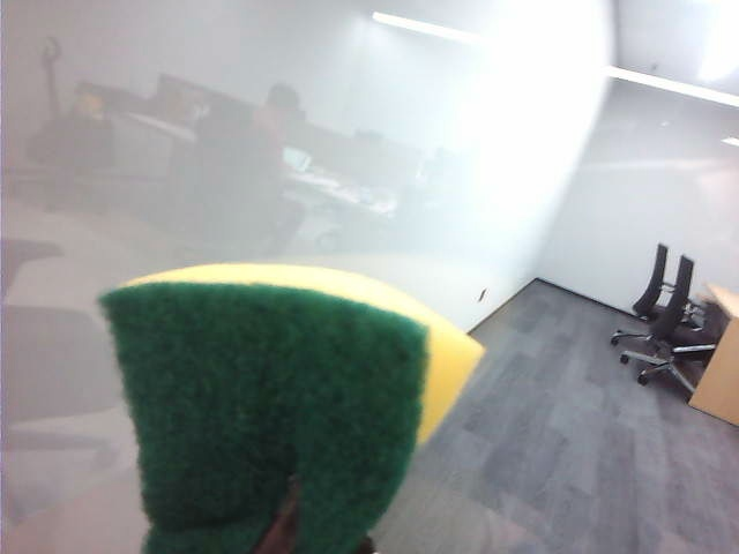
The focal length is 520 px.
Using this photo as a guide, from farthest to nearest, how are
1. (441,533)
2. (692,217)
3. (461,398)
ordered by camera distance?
(692,217) > (461,398) > (441,533)

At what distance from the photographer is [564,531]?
1.969 meters

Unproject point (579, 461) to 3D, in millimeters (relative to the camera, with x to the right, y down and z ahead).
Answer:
(953, 872, 2478)

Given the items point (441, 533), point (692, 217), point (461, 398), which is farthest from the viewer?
point (692, 217)

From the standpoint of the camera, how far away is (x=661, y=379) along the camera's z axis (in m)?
3.900

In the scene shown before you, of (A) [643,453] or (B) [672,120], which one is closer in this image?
(A) [643,453]

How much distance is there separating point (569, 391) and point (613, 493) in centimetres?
96.3

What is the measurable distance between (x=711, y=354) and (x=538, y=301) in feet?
5.399

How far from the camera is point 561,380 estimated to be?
3.349m

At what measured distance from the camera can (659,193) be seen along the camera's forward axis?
449.9 centimetres

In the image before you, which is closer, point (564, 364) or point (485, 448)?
point (485, 448)

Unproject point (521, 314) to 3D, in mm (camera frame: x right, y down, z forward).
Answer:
(1227, 331, 4438)

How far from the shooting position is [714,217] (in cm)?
429.2

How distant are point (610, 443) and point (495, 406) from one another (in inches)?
24.14

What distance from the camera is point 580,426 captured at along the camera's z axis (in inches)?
111.10

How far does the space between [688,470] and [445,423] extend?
1.336m

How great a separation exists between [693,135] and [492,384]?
2.947 m

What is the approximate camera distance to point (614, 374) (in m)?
3.733

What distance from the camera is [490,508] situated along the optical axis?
1.971 m

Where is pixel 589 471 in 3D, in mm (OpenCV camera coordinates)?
(980, 902, 2426)

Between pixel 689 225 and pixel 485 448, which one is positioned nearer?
pixel 485 448

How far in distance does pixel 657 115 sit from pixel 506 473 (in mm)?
3619

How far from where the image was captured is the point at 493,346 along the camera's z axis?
356.2 cm
